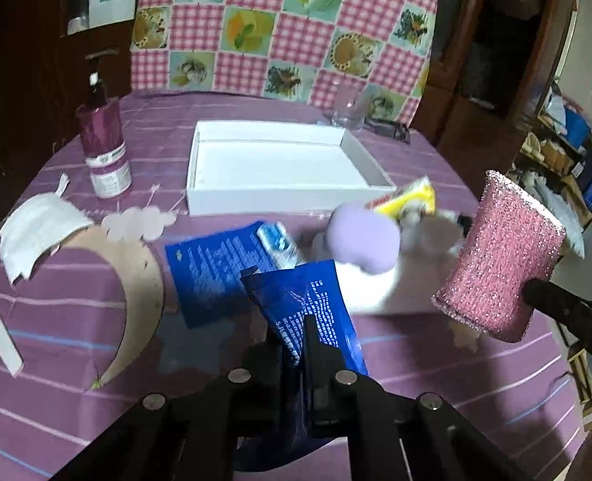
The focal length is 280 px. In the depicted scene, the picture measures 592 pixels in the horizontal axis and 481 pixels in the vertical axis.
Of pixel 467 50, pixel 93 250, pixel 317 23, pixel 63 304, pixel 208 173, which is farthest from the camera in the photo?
pixel 467 50

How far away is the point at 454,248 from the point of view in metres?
0.206

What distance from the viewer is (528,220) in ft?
0.438

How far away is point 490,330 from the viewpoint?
149 mm

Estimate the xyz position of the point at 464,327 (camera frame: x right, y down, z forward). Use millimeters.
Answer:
(192, 97, 262)

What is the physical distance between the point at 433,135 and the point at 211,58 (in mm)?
663

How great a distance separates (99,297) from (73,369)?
77 mm

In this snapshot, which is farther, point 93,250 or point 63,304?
point 93,250

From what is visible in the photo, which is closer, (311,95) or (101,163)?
(101,163)

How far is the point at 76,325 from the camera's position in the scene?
0.612 feet

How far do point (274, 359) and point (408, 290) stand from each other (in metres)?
0.171

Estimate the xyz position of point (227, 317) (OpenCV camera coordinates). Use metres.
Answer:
(-0.060, 0.067, 0.229)

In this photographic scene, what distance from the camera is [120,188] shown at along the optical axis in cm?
30.2

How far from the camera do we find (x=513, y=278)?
0.460 ft

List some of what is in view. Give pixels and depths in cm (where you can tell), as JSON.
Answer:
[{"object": "purple tabletop", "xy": [58, 400]}, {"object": "blue packet", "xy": [312, 305], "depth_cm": 11.3}]

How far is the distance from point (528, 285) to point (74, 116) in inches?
41.19

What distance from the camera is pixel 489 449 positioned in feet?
0.132

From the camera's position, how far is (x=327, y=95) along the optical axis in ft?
2.106
